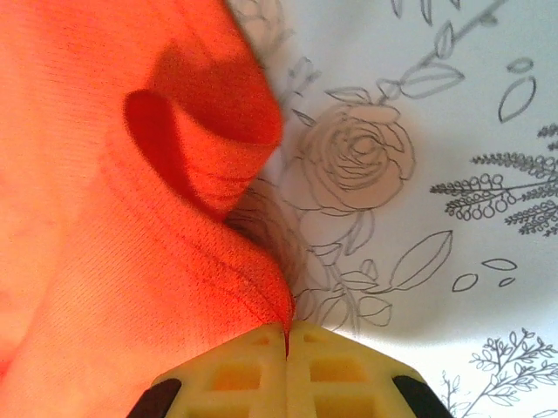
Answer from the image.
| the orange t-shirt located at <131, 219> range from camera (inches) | 3.6 |
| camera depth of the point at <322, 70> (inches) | 3.1 |
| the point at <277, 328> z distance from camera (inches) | 3.4 |
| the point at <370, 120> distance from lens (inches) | 3.0 |
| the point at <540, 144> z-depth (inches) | 2.7 |
